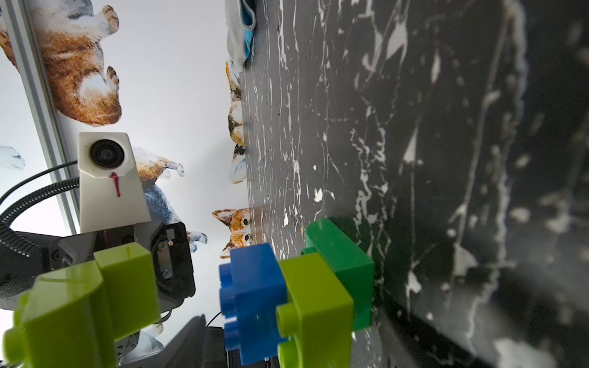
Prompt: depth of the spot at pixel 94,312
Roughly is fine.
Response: 8 centimetres

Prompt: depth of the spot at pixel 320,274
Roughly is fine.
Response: 9 centimetres

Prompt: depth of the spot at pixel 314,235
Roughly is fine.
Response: 12 centimetres

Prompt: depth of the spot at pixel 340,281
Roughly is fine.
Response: 9 centimetres

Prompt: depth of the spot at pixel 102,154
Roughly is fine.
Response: 18 centimetres

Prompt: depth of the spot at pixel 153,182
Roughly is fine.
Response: 62 centimetres

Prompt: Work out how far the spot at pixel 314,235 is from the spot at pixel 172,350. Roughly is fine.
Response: 7 centimetres

